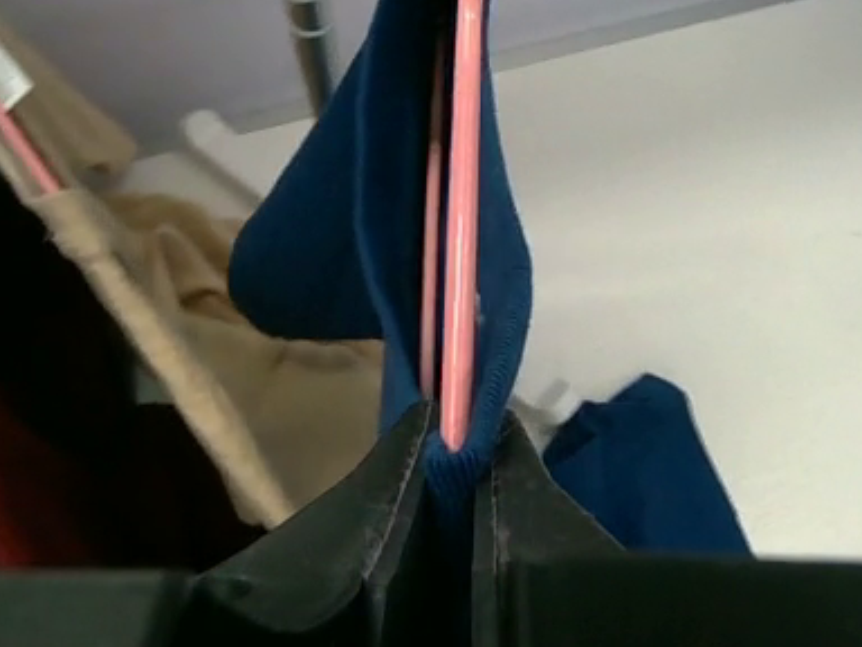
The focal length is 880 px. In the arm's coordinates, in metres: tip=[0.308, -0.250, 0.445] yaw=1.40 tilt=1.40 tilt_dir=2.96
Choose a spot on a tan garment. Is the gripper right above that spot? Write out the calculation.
Tan garment: pixel (281, 412)
Where the gripper would land: (457, 423)
Error right in the image ≈ -0.094 m
Error up in the image ≈ 0.160 m
Image right, in the arm's axes = (cos(yaw), sin(yaw)) = (cos(1.40), sin(1.40)) = (0.170, 0.985)
Image up, in the arm's axes = (-sin(yaw), cos(yaw)) = (-0.985, 0.170)
Move = error right · image right + error up · image up = -0.094 · (0.170, 0.985) + 0.160 · (-0.985, 0.170) = (-0.174, -0.065) m
Goal = tip + move = (0.308, -0.250) + (-0.174, -0.065) = (0.134, -0.315) m
Distance to move = √((-0.174)² + (-0.065)²) = 0.186 m
Lined up (within 0.02 m)? 0.186 ≥ 0.02, so no
